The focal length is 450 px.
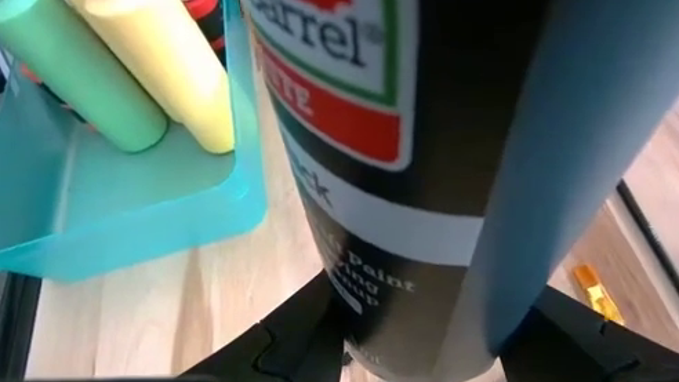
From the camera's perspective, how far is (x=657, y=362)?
0.06 metres

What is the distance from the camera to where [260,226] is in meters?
0.33

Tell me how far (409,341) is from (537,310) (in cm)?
2.4

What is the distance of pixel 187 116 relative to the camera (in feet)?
1.11

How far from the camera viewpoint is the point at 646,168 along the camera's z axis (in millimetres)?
280

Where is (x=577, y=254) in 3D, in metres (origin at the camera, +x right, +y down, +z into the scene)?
(0.148, 0.039, 0.263)

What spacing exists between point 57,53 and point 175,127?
0.356 ft

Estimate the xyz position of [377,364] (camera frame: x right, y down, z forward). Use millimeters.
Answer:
(8, 35, 89)

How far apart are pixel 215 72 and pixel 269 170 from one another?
8.1cm

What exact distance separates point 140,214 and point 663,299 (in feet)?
1.03

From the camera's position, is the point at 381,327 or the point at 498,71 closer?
the point at 498,71

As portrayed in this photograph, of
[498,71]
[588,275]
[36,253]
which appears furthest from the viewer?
[36,253]

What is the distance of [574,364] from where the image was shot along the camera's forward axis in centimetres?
6.3

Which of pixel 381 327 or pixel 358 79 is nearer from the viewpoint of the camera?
pixel 358 79

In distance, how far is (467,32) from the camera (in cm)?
3.3

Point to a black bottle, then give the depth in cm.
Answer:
[387,163], 4.6 cm

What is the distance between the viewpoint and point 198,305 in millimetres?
311

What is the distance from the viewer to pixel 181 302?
31.5 cm
